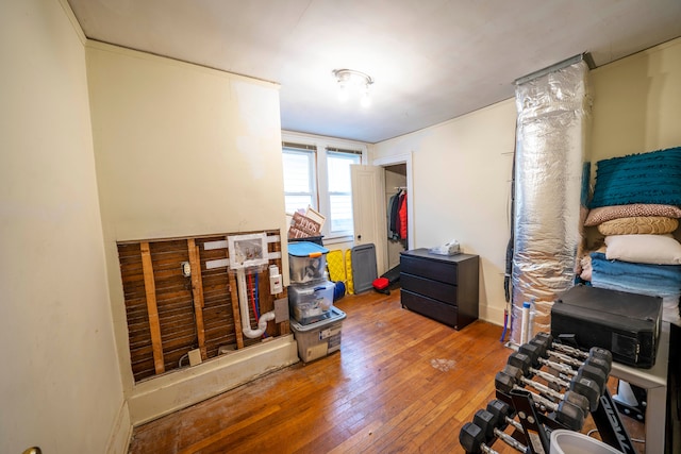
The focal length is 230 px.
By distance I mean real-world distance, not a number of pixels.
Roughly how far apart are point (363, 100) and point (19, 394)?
2.47 metres

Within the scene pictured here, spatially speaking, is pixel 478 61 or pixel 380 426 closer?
pixel 380 426

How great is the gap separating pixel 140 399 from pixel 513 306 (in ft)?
9.86

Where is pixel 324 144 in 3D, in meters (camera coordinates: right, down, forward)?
(-0.26, -1.29, 3.66)

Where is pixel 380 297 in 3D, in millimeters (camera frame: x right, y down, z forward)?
(620, 1091, 3645)

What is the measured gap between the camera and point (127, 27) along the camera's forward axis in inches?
52.5

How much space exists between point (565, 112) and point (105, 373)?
3.50 metres

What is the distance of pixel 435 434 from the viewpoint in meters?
1.42

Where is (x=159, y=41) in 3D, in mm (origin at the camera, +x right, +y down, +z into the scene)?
(-1132, -1155, 1464)

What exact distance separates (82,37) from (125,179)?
80 centimetres

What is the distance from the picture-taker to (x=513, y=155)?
244cm

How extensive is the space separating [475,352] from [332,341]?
4.37ft

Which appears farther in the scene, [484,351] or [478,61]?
[484,351]

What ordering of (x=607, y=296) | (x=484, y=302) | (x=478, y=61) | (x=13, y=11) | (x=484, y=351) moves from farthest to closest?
1. (x=484, y=302)
2. (x=484, y=351)
3. (x=478, y=61)
4. (x=607, y=296)
5. (x=13, y=11)

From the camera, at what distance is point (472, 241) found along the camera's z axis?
9.41ft

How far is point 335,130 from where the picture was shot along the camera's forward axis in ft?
11.1

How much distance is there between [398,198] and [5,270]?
4042mm

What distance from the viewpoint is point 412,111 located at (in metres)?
2.69

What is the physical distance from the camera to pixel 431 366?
6.61 ft

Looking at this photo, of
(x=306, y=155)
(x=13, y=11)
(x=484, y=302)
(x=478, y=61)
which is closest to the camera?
(x=13, y=11)

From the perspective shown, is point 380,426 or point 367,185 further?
point 367,185

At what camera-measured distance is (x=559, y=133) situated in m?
1.82

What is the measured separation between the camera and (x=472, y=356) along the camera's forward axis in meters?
2.12
